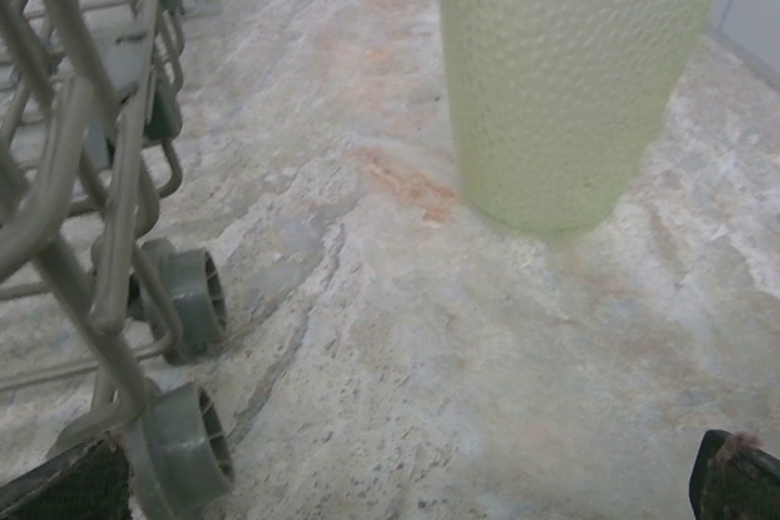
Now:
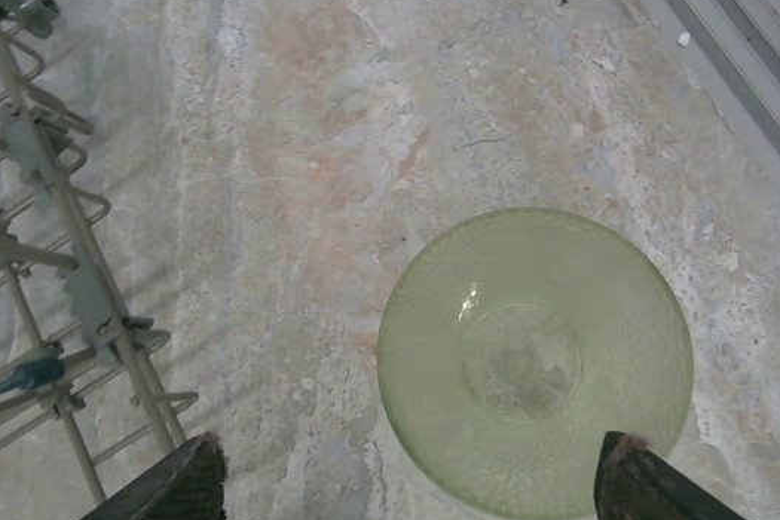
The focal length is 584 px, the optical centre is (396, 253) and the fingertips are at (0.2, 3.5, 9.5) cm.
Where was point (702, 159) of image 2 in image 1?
[744, 98]
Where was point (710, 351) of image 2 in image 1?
[763, 217]
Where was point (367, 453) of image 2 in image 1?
[328, 233]
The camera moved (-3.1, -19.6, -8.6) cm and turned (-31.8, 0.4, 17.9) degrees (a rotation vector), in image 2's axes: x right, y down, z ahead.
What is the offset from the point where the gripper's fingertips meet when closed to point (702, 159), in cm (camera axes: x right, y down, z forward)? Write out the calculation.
In image 1: (744, 98)
Lens distortion: small
With the camera's turn undone = (744, 98) rotated by (31.8, -0.4, -17.9) degrees = (747, -540)
Shift in y = -540 − 159 = -699 px
Pixels from centre = -540 − 253 = -793 px
Depth = (focal length × move down − pixels from centre × move ahead) / shift = (584 × (-19.6) − (-793) × (-8.6)) / (-699) = (-11446.4 − 6819.8) / (-699) = -18266.2 / (-699) = 26.1 cm
Right of the camera ≈ 13.9 cm
Down from the camera ≈ -4.2 cm
From the fingertips = (right, down, depth) − fingertips = (13.9, -4.2, 26.1) − (0.2, 3.5, 9.5) = (13.7, -7.7, 16.6) cm
Between the fingers? no
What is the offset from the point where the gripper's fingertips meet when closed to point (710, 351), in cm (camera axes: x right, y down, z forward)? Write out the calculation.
In image 1: (763, 217)
Lens distortion: small
With the camera's turn undone = (763, 217) rotated by (31.8, -0.4, -17.9) degrees = (768, -316)
Shift in y = -316 − 351 = -667 px
Pixels from centre = -316 − 253 = -569 px
Depth = (focal length × move down − pixels from centre × move ahead) / shift = (584 × (-19.6) − (-569) × (-8.6)) / (-667) = (-11446.4 − 4893.4) / (-667) = -16339.8 / (-667) = 24.5 cm
Right of the camera ≈ 13.4 cm
Down from the camera ≈ 4.1 cm
From the fingertips = (right, down, depth) − fingertips = (13.4, 4.1, 24.5) − (0.2, 3.5, 9.5) = (13.2, 0.6, 15.0) cm
Between the fingers? no
